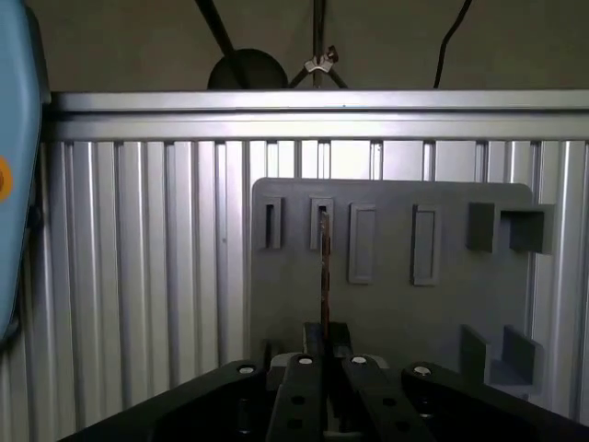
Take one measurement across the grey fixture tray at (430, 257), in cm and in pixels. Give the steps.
True span ≈ 20.6 cm
Edges: (251, 270), (526, 278)
Span in the image = √((526 - 251)² + (278 - 270)²) = 275 px
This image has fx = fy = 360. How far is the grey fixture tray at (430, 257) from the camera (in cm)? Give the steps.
Distance from the camera = focal length · true span / span in the image = 360 · 20.6 / 275 = 27.0 cm
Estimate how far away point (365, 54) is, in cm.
108.9
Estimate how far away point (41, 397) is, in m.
0.30
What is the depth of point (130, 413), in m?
0.09
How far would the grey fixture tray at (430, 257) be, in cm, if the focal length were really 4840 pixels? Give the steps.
Distance from the camera = focal length · true span / span in the image = 4840 · 20.6 / 275 = 362.6 cm
